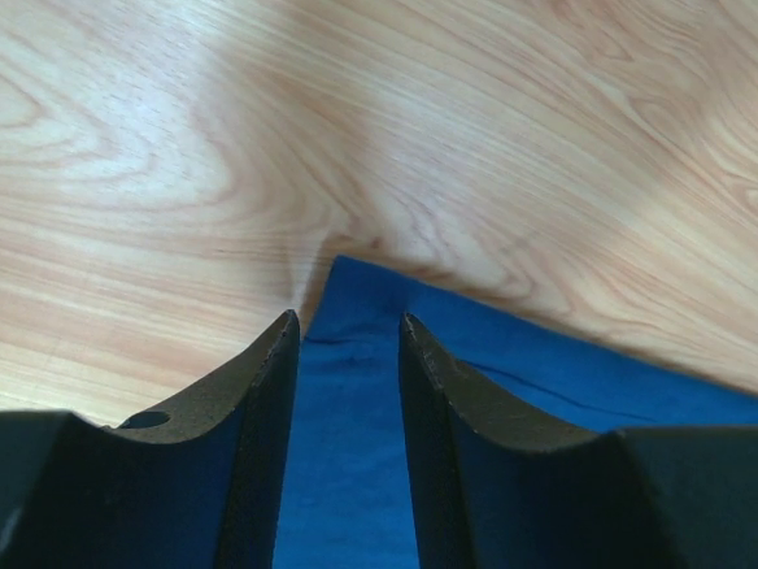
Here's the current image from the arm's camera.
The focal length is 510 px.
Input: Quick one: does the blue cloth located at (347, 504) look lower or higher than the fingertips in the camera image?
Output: Lower.
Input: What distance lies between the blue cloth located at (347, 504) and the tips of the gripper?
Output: Approximately 97 mm.
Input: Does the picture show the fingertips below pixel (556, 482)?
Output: No.
